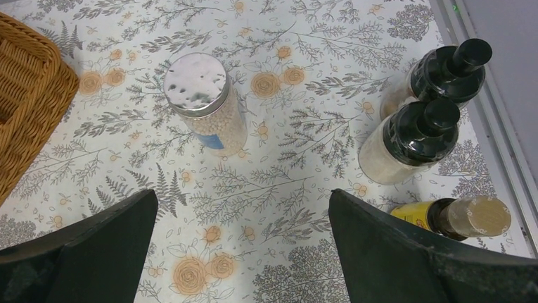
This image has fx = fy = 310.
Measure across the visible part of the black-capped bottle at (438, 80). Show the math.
Real size ~ 12.0 cm
Edges: (383, 96), (484, 68)
Size in pixels = sqrt((484 - 383)**2 + (96 - 68)**2) = 105 px
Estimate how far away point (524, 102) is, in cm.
38.6
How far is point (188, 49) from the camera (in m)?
0.45
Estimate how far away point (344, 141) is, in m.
0.39
